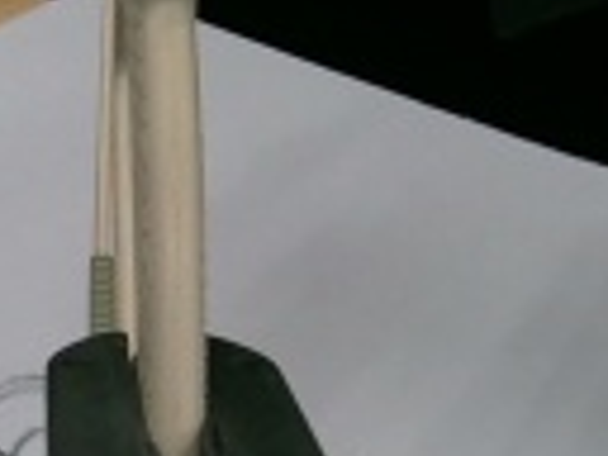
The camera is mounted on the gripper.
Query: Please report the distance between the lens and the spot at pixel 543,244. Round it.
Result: That's 53cm.
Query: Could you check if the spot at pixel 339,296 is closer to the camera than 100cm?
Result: Yes.
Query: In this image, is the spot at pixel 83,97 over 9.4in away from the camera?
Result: Yes.
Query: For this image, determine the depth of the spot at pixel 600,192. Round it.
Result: Its depth is about 58cm.
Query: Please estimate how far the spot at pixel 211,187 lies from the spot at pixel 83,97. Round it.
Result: It's about 11cm.
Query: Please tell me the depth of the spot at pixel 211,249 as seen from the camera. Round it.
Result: It's roughly 49cm from the lens.
